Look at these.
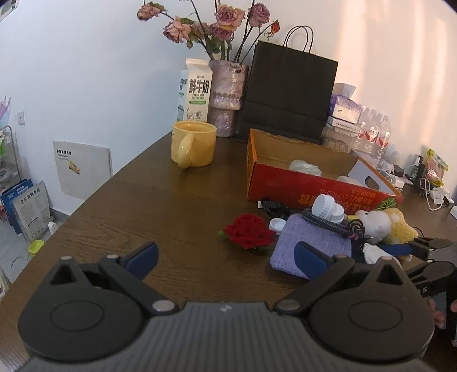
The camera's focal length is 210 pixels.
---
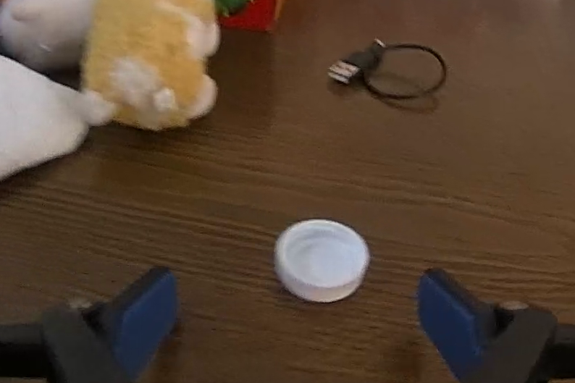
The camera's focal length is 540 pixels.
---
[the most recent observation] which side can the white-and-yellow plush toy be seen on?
Left
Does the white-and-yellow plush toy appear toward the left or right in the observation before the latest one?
Right
